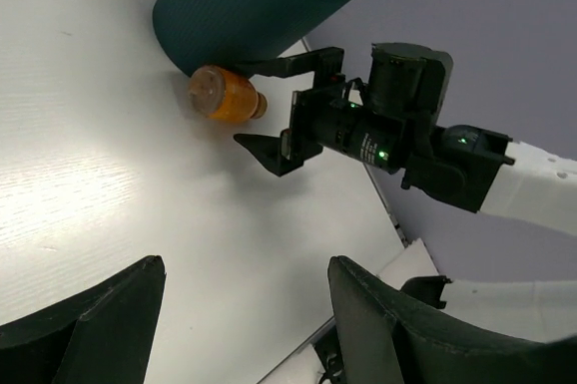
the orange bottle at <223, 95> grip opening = 6.1 centimetres
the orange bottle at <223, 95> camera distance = 46.7 centimetres
